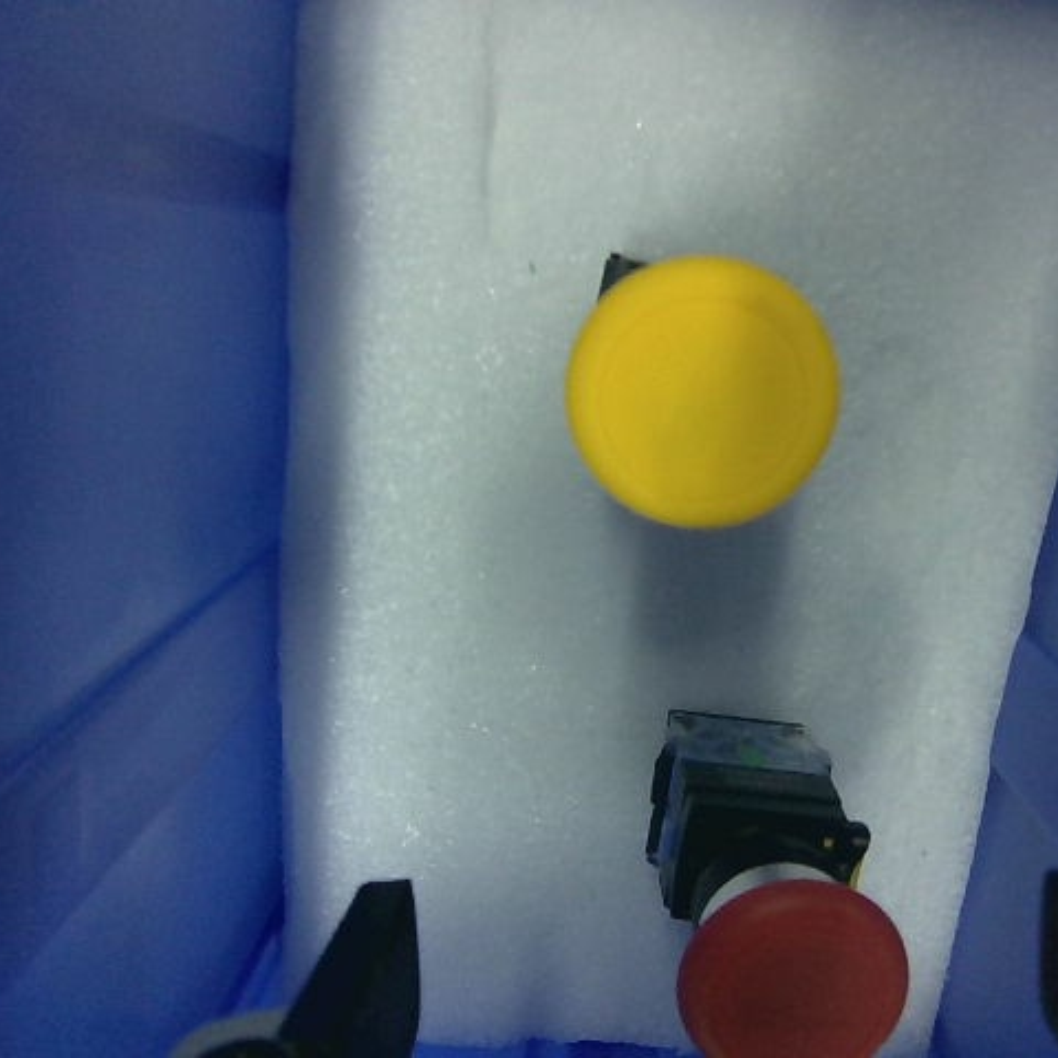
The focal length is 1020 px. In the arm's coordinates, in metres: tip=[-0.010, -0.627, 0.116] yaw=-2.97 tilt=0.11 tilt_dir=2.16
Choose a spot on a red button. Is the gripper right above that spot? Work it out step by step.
Red button: pixel (799, 968)
Where the gripper would land: (695, 782)
Error right in the picture: about 0.014 m
Error up in the picture: about -0.015 m
Picture right, in the arm's axes = (cos(yaw), sin(yaw)) = (cos(-2.97), sin(-2.97)) = (-0.985, -0.171)
Picture up, in the arm's axes = (-sin(yaw), cos(yaw)) = (0.171, -0.985)
Move = error right * picture right + error up * picture up = 0.014 * (-0.985, -0.171) + (-0.015) * (0.171, -0.985) = (-0.016, 0.012) m
Target = tip + move = (-0.010, -0.627) + (-0.016, 0.012) = (-0.026, -0.615) m
Length of the move = sqrt((-0.016)^2 + 0.012^2) = 0.02000 m
Lined up (within 0.02 m)? 0.02000 >= 0.02, so no
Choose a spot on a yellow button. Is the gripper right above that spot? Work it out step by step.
Yellow button: pixel (702, 380)
Where the gripper would land: (695, 782)
Error right in the picture: about -0.002 m
Error up in the picture: about 0.081 m
Picture right, in the arm's axes = (cos(yaw), sin(yaw)) = (cos(-2.97), sin(-2.97)) = (-0.985, -0.171)
Picture up, in the arm's axes = (-sin(yaw), cos(yaw)) = (0.171, -0.985)
Move = error right * picture right + error up * picture up = -0.002 * (-0.985, -0.171) + 0.081 * (0.171, -0.985) = (0.016, -0.079) m
Target = tip + move = (-0.010, -0.627) + (0.016, -0.079) = (0.006, -0.706) m
Length of the move = sqrt(0.016^2 + (-0.079)^2) = 0.081 m
Lined up (within 0.02 m)? 0.081 >= 0.02, so no
